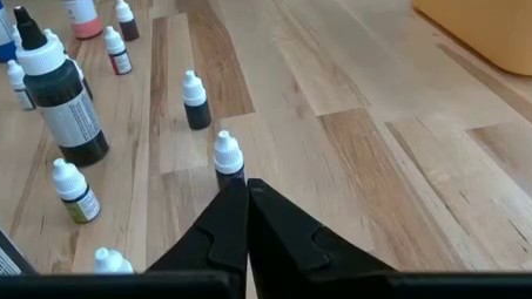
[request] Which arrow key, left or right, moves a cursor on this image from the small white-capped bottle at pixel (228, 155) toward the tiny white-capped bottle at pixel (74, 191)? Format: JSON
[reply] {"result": "left"}
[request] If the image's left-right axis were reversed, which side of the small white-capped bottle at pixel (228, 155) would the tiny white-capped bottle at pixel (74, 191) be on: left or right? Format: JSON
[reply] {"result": "right"}
